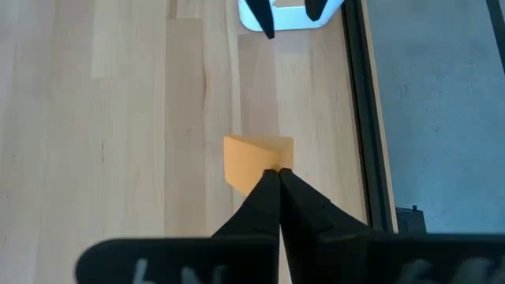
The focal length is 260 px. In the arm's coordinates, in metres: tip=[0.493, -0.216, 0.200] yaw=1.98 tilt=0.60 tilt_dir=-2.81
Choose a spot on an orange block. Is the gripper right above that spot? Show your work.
Orange block: pixel (255, 154)
Spot straight below the gripper: (251, 196)
Offset right in the picture ~ -0.007 m
Offset up in the picture ~ 0.018 m
Picture right, in the arm's axes = (cos(yaw), sin(yaw)) = (cos(1.98), sin(1.98)) = (-0.398, 0.917)
Picture up, in the arm's axes = (-sin(yaw), cos(yaw)) = (-0.917, -0.398)
Move = offset right * picture right + offset up * picture up = -0.007 * (-0.398, 0.917) + 0.018 * (-0.917, -0.398) = (-0.014, -0.014) m
New position = tip + move = (0.493, -0.216) + (-0.014, -0.014) = (0.479, -0.230) m
Distance to move = sqrt((-0.014)**2 + (-0.014)**2) = 0.01980 m
Lined up (within 0.02 m)? 0.01980 < 0.02, so yes
